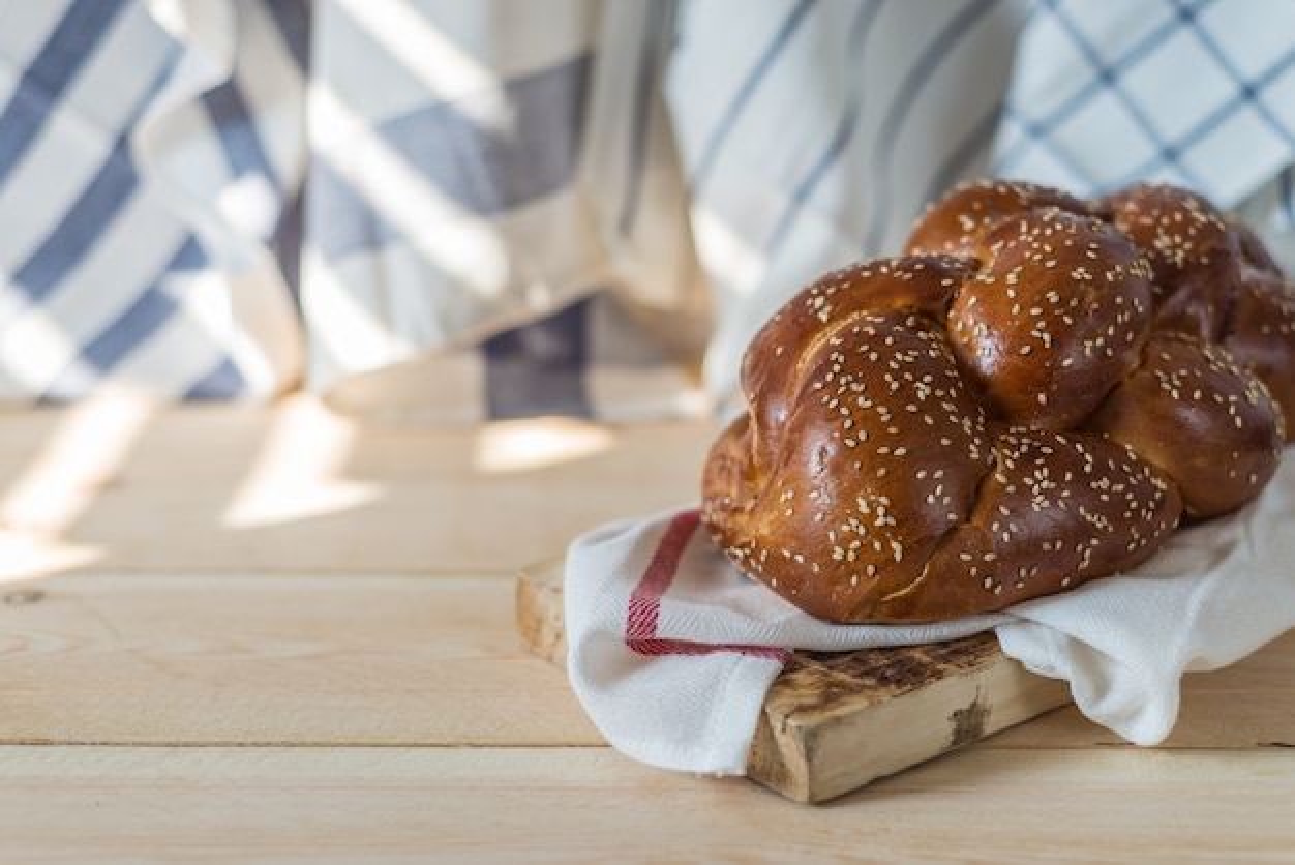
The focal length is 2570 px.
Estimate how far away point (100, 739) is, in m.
0.862
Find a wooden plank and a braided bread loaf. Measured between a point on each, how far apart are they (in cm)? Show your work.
Wooden plank: pixel (849, 702), depth ≈ 81.5 cm
Braided bread loaf: pixel (1004, 406), depth ≈ 87.2 cm
Gap in the image plane ≈ 11.0 cm
Depth gap = 87.2 − 81.5 = 5.7 cm
Total distance = √(gap in the image plane² + depth gap²) = √(11.0² + 5.7²) = 12.4 cm
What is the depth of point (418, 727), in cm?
87.0
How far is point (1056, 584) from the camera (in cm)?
86.2
